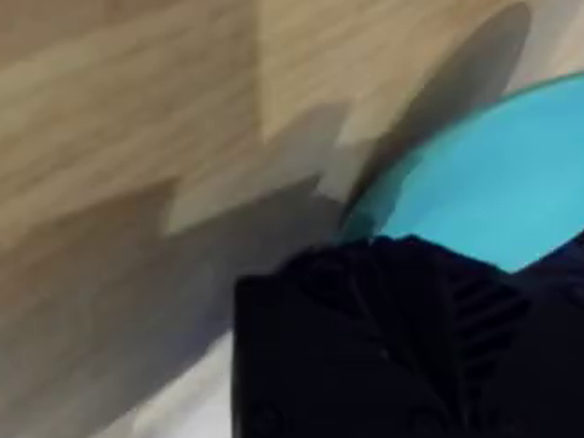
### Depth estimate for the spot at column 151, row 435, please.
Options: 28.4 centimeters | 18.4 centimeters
18.4 centimeters

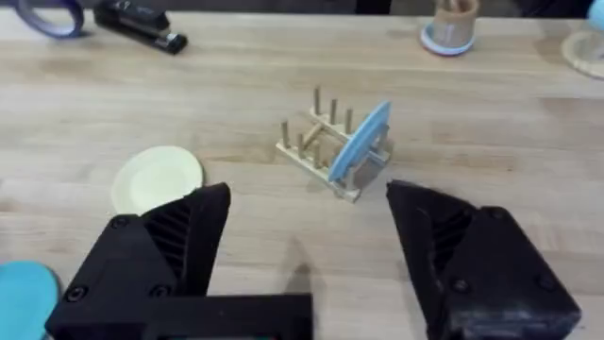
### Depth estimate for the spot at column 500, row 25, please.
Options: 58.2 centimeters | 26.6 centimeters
58.2 centimeters

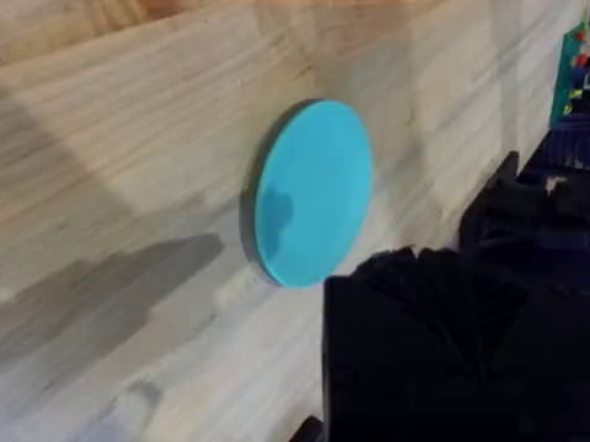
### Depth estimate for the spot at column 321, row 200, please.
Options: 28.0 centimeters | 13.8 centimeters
28.0 centimeters

